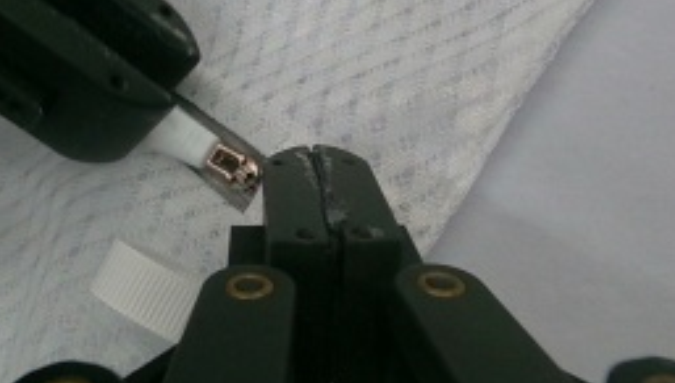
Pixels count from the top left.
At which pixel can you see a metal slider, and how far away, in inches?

(232, 169), 4.7 inches

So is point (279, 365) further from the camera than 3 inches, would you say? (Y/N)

N

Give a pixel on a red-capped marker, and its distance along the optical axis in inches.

not in the image

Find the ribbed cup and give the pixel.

not in frame

